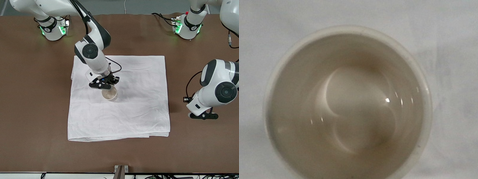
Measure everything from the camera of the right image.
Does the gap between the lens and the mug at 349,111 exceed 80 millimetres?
yes

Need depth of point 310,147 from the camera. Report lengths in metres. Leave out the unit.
0.159

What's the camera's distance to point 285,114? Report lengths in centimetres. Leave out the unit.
14.5

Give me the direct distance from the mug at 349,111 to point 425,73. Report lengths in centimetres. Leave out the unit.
9.2

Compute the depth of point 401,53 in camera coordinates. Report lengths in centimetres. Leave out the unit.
16.5

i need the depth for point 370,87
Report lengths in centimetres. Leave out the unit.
18.8

